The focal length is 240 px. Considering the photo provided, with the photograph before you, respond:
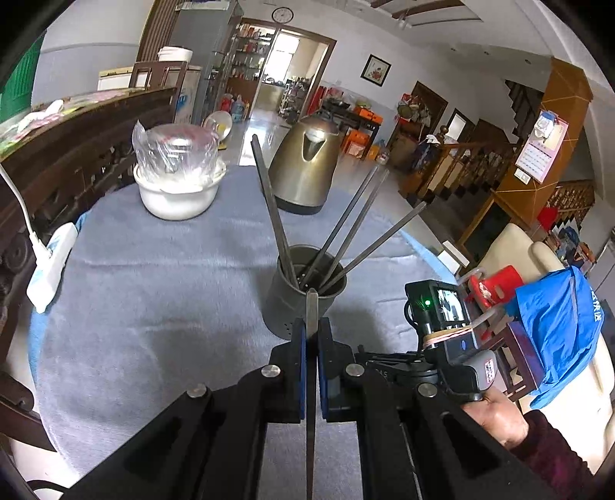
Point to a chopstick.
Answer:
(311, 308)

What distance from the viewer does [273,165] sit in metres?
0.525

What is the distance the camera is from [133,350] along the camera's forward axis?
214mm

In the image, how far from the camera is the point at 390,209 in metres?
2.515

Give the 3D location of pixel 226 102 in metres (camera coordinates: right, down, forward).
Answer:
(-1.336, -2.677, 3.099)

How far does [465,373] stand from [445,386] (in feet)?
0.067

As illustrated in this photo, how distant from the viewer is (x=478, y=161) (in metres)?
2.526

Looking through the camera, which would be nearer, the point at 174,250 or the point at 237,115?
the point at 174,250

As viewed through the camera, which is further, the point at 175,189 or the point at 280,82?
the point at 280,82

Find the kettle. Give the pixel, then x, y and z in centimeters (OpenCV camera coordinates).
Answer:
(306, 165), at (-0.2, -20.8, 47.3)

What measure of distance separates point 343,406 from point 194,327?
10.32 inches

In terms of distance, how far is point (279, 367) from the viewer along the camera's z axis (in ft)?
0.265

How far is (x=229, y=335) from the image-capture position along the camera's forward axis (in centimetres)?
28.4

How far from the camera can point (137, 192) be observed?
410mm

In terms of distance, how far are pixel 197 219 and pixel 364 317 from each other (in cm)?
35.7

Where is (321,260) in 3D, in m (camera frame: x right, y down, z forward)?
(0.018, -0.005, 0.299)

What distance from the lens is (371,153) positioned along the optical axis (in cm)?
404.7

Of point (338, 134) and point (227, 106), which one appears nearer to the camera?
point (338, 134)

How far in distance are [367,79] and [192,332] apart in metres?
4.850

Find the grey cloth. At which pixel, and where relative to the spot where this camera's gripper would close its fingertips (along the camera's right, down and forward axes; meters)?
[154,308], offset (-0.204, 0.024, 0.134)
